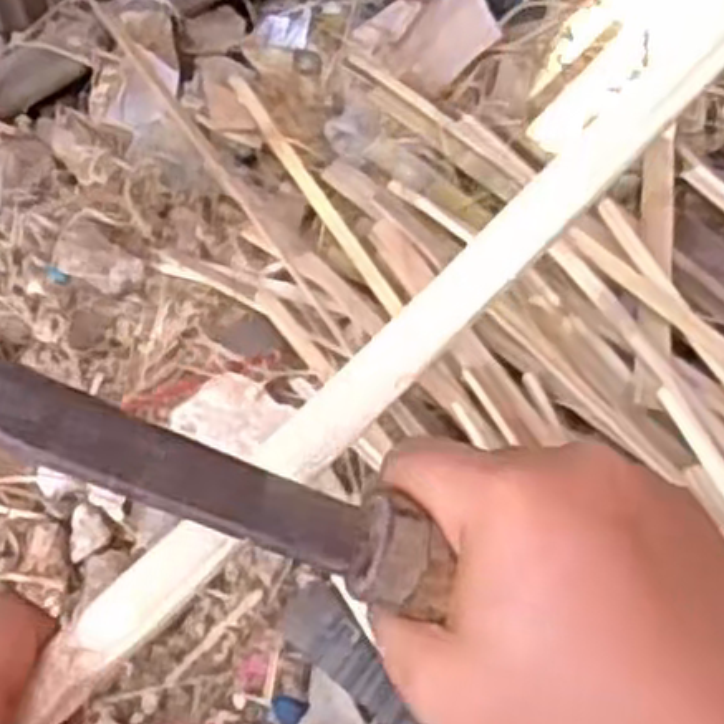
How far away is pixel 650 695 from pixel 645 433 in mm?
535

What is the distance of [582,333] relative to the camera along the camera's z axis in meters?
0.886

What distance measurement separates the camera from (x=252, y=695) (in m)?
0.800

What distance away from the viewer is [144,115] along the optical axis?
1003 mm

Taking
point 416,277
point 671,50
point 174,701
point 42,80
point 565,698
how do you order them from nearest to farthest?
1. point 565,698
2. point 174,701
3. point 416,277
4. point 42,80
5. point 671,50

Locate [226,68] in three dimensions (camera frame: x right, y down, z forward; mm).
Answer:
(-118, -254, 1029)

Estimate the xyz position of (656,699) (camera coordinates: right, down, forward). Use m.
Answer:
(0.073, 0.083, 0.305)

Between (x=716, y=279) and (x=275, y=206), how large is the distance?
1.163 feet

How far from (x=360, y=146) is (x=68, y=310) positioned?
28.9 cm

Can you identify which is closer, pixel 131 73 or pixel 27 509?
pixel 27 509

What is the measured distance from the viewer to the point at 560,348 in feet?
2.884

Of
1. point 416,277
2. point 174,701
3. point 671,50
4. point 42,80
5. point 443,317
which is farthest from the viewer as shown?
point 671,50

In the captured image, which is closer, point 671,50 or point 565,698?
point 565,698

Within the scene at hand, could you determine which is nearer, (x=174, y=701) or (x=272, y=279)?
(x=174, y=701)

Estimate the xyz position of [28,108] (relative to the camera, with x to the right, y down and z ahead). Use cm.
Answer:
(-27.2, -20.7, 97.1)

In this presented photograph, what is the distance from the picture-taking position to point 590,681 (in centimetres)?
31.2

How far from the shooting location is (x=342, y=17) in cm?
111.3

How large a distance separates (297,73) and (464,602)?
82.4cm

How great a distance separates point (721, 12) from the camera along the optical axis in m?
1.090

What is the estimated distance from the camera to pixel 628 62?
42.39 inches

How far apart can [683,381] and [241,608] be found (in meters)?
0.341

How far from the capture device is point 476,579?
1.073 feet

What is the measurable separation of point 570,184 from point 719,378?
0.520 m
